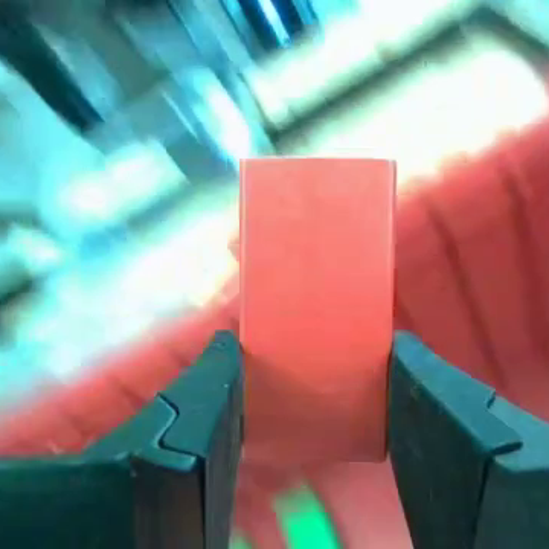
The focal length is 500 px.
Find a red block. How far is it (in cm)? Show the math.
Position in the image: (319, 305)
Edge pixels: (313, 464), (318, 159)
Size in pixels = sqrt((318 - 313)^2 + (464 - 159)^2) = 305 px
Physical size: about 6.0 cm
Distance from the camera = focal length * physical size / size in pixels = 500 * 6.0 / 305 = 9.8 cm
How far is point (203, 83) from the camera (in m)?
0.574
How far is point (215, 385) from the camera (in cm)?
7.9
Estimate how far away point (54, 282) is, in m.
0.667
